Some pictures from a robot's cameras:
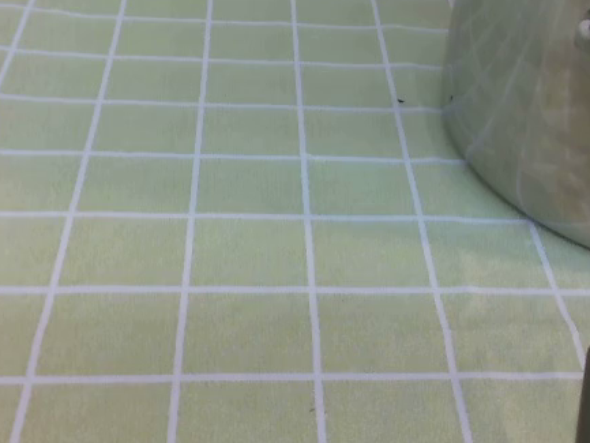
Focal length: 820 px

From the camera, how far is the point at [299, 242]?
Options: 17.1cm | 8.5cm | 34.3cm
34.3cm
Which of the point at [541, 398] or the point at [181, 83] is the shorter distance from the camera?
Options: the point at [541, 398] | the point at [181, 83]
the point at [541, 398]
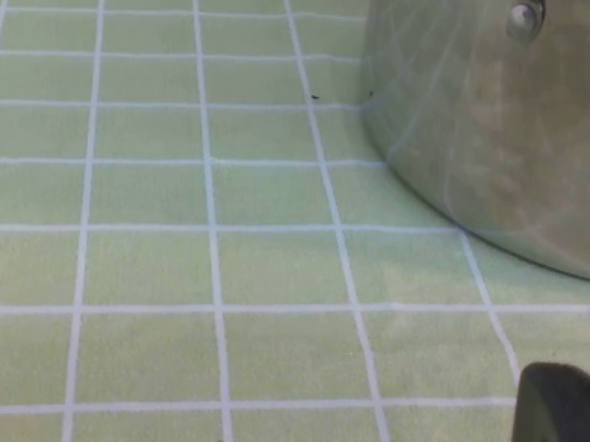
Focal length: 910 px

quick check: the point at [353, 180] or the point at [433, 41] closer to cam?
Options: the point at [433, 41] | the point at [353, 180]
the point at [433, 41]
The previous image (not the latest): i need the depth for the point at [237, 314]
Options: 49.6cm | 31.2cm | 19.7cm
31.2cm
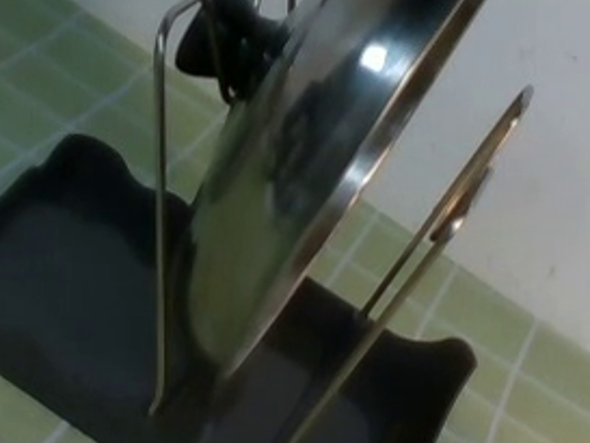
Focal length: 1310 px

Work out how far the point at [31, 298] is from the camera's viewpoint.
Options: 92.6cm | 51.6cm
51.6cm
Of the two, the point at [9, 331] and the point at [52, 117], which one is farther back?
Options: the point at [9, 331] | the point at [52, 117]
the point at [52, 117]
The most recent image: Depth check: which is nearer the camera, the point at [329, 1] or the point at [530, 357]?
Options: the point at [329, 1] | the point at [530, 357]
the point at [329, 1]
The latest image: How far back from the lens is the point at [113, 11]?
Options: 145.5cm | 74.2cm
74.2cm
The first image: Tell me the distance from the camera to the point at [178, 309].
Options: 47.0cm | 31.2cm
31.2cm
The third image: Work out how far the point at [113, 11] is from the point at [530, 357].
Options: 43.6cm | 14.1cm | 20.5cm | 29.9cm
29.9cm
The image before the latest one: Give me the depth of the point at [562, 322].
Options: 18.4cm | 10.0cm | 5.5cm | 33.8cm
33.8cm
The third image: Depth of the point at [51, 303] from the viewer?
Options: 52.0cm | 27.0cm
52.0cm
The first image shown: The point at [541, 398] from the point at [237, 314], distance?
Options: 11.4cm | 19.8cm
11.4cm
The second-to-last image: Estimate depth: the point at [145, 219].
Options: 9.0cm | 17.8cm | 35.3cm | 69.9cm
35.3cm
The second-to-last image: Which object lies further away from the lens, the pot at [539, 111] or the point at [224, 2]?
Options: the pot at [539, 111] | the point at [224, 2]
the point at [224, 2]
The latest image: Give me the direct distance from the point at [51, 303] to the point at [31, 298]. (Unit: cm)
0.8cm
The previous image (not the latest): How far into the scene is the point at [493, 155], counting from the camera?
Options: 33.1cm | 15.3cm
33.1cm
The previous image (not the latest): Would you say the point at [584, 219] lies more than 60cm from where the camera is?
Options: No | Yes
No
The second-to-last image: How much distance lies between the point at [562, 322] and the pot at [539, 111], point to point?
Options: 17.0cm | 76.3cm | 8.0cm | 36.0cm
8.0cm
